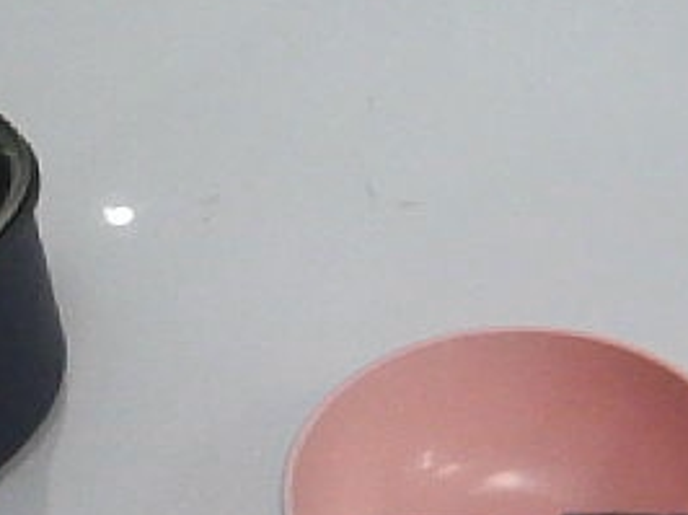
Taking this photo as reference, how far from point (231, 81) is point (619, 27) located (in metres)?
0.229

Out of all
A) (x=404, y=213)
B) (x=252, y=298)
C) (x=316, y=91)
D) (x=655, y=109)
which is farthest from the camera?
(x=316, y=91)

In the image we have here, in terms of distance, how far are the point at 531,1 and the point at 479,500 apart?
0.456 m

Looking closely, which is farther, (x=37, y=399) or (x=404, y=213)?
(x=404, y=213)

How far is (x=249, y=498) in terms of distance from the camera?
43.8 cm

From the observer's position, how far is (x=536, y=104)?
666 mm

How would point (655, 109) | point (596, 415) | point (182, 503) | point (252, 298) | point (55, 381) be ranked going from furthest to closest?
point (655, 109) > point (252, 298) > point (55, 381) > point (182, 503) > point (596, 415)

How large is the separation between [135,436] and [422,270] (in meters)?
0.143

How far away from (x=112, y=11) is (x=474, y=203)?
317 mm

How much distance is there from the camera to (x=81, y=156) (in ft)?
2.130

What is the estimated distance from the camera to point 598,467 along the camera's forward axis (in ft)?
1.297

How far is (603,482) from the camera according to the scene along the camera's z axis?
0.394 meters

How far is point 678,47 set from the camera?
28.08 inches

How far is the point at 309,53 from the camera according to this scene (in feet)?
2.421

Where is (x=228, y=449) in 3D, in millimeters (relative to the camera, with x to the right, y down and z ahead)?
(-40, 68, 459)

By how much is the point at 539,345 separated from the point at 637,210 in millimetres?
193

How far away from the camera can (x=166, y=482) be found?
0.448 metres

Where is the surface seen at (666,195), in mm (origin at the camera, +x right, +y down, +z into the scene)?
(150, -29, 583)

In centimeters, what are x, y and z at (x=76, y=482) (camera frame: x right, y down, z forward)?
(-9.1, 7.7, 45.2)

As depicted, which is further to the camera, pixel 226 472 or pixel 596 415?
pixel 226 472

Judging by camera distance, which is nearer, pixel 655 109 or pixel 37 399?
pixel 37 399

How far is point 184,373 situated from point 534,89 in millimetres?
282

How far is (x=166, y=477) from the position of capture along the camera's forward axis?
0.450 meters
